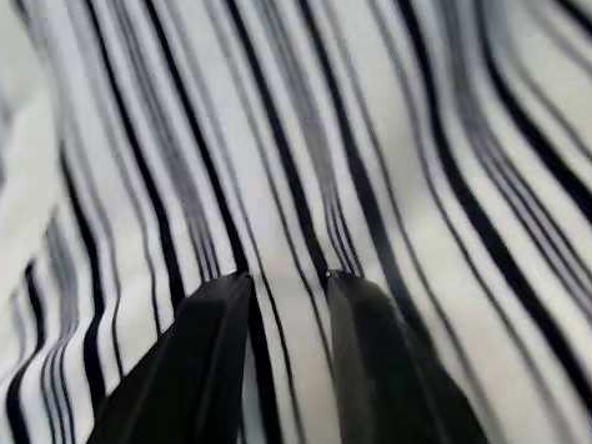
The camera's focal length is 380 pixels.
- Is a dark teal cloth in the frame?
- No.
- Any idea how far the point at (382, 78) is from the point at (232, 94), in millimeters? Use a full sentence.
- The point at (232, 94) lies at a distance from the point at (382, 78) of about 41 millimeters.
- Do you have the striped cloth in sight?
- Yes.
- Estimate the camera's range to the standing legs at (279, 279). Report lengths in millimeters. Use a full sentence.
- I can't spot any standing legs.
